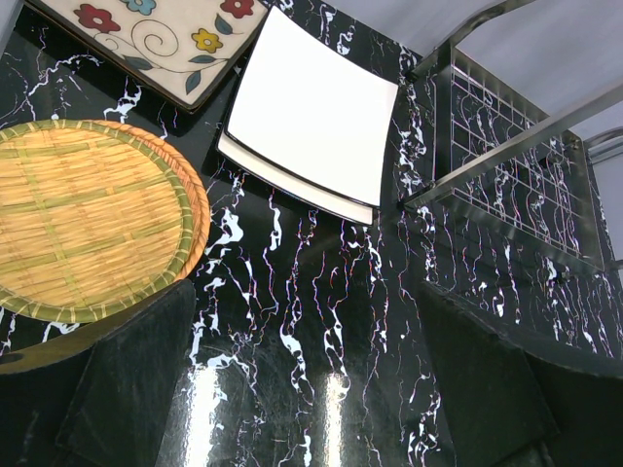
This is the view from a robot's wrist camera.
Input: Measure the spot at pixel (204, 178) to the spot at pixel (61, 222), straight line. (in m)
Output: 0.146 m
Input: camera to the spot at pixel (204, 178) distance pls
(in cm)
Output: 41.6 cm
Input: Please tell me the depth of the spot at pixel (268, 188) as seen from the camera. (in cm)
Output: 45.2 cm
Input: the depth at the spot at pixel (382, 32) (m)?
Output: 0.653 m
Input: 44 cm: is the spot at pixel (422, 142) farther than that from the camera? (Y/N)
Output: Y
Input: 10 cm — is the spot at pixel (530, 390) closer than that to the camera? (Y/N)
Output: Y
